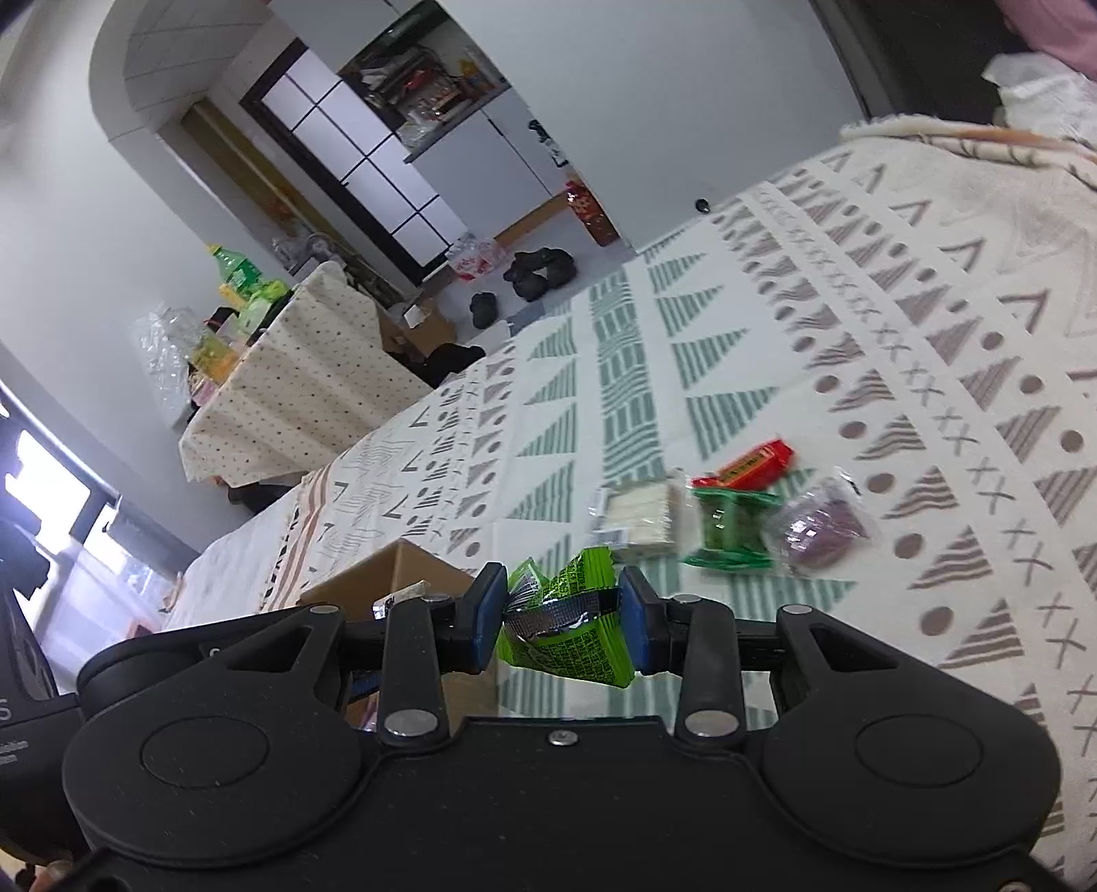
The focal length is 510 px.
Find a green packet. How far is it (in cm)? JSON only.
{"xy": [733, 515], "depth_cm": 26.1}
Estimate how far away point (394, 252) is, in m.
3.095
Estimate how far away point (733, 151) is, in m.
1.266
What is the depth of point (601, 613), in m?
0.124
